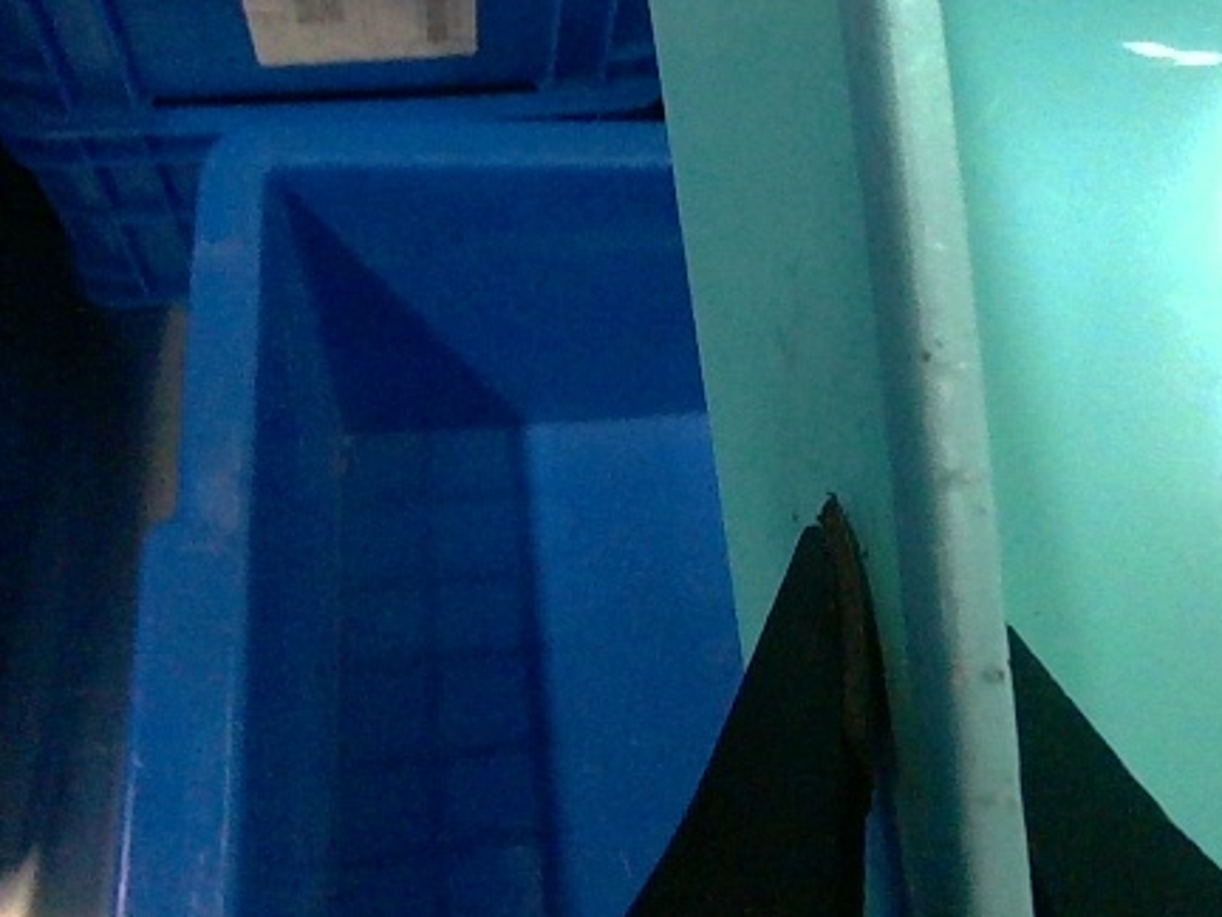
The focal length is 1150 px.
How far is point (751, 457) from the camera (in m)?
0.137
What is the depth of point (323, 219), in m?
0.332
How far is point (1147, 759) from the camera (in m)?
0.165
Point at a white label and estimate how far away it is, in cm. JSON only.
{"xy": [326, 7], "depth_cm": 48.2}
